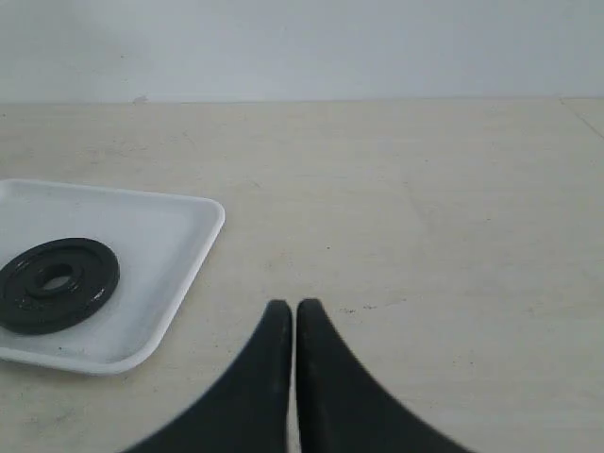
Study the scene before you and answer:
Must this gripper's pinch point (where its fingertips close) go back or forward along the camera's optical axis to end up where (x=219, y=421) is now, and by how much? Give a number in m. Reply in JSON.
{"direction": "back", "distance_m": 0.054}

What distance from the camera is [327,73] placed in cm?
63.3

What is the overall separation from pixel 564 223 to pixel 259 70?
16.34 inches

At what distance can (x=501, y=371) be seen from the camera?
29.7 centimetres

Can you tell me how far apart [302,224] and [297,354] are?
33.3 centimetres

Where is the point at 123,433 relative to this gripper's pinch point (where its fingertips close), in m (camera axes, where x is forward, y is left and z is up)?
(0.149, 0.101, -0.098)

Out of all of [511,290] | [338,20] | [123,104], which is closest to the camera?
[511,290]

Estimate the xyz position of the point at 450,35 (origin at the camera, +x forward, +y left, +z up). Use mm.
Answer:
(593, -190, 217)

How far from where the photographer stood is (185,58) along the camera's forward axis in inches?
24.79

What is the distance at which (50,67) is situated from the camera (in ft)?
2.12

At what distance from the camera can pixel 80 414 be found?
27.9cm

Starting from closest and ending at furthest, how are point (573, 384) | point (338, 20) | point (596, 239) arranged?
point (573, 384) → point (596, 239) → point (338, 20)

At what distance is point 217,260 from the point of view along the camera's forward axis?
390 mm

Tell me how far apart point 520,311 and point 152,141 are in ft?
1.46

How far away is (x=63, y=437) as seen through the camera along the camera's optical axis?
268 millimetres

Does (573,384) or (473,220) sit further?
(473,220)

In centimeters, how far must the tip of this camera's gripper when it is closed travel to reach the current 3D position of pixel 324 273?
25.6

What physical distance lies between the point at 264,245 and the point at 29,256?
0.617ft

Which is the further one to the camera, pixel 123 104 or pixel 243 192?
pixel 123 104

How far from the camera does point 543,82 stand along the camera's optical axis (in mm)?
628

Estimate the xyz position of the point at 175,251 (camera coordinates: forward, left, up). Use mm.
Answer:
(400, 108, -38)

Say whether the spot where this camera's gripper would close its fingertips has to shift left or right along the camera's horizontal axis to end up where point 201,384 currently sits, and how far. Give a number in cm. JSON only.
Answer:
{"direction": "left", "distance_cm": 6.2}

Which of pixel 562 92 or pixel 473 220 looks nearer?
pixel 473 220

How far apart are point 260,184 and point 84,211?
17.2 cm

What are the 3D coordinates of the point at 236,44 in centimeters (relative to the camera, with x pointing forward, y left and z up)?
(61.4, 8.4, 21.3)

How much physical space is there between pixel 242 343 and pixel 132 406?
0.08m

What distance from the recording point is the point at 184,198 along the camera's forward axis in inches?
17.81
